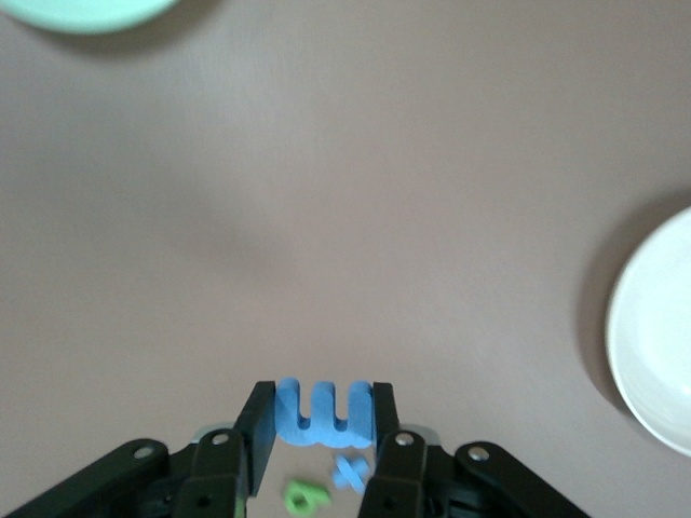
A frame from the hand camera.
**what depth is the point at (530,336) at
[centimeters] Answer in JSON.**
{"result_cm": 32.5}

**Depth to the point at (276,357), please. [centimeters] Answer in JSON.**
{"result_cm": 31.9}

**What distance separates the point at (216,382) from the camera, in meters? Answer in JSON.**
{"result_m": 0.318}

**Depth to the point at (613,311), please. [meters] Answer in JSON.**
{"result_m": 0.307}

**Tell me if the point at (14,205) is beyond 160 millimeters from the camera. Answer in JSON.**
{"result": true}

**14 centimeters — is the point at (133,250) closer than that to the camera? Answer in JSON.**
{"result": false}

